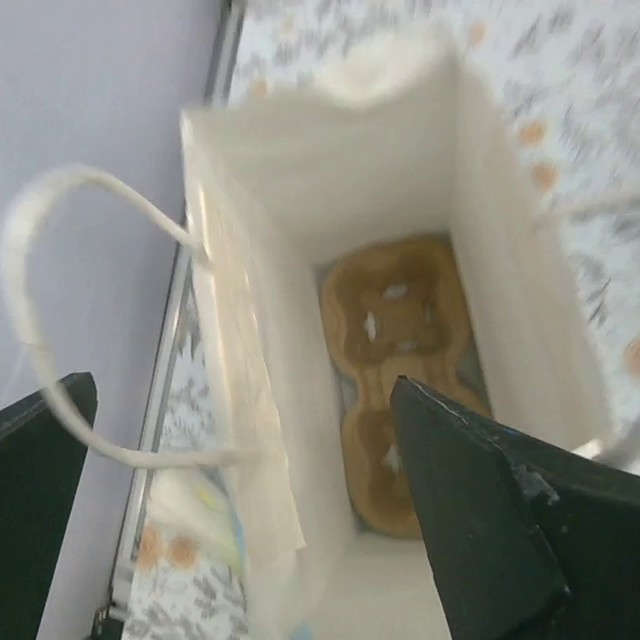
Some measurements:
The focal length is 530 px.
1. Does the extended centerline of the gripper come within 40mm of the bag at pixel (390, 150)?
No.
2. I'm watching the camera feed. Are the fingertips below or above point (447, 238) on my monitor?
Below.
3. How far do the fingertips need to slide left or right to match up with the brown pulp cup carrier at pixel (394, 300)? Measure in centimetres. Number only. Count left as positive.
-11.6
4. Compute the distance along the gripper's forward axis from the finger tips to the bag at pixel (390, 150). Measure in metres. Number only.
0.151
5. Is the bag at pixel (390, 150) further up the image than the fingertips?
Yes.
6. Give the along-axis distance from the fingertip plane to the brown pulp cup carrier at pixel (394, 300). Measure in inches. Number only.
7.8
